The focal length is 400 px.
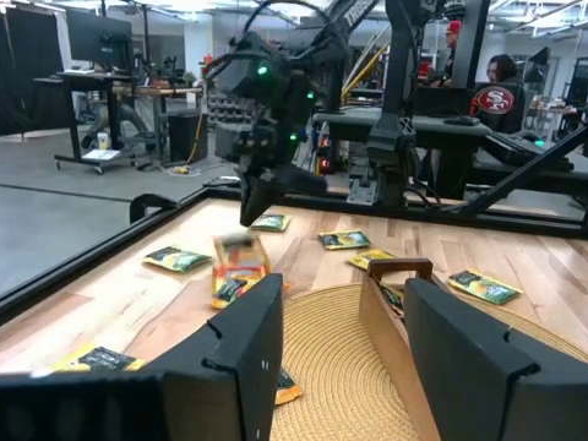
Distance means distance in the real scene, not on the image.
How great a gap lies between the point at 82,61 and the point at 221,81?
3.755 meters

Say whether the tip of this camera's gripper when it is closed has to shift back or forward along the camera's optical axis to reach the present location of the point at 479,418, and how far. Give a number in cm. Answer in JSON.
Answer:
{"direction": "back", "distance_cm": 4.1}

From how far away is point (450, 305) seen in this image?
8.4cm

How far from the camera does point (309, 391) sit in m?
0.326

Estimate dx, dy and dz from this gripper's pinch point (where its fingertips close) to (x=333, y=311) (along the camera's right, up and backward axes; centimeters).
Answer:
(2.8, -7.9, -31.8)

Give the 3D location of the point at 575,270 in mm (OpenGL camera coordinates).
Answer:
(390, -69, -526)

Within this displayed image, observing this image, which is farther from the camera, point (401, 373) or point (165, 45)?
point (165, 45)

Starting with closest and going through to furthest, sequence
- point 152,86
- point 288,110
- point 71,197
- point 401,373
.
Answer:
1. point 401,373
2. point 288,110
3. point 71,197
4. point 152,86

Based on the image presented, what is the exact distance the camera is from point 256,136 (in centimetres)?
46.4

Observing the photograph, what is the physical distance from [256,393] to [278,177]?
425 mm

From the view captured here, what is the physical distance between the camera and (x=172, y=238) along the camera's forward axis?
1.911 ft

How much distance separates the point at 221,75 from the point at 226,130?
6.1 cm

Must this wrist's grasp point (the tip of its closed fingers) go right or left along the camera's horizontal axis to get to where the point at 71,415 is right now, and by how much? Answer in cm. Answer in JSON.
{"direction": "left", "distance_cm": 3.6}

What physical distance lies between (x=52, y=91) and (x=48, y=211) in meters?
1.958

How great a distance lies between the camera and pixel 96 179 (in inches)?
125.83

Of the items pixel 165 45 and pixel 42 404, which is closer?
pixel 42 404

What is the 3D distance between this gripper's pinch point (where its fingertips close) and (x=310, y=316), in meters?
0.319

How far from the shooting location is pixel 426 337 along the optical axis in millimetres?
89

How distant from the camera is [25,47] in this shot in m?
3.733

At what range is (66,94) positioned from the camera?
11.662 ft

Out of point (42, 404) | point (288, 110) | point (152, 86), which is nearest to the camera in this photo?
point (42, 404)

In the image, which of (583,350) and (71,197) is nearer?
(583,350)

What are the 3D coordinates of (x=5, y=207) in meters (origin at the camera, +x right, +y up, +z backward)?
(-1.865, 0.083, -2.640)

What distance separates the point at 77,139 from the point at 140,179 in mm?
890

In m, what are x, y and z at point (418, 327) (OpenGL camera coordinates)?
(0.030, -0.026, -0.093)

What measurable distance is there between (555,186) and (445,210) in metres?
0.287

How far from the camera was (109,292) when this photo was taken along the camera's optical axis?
451mm
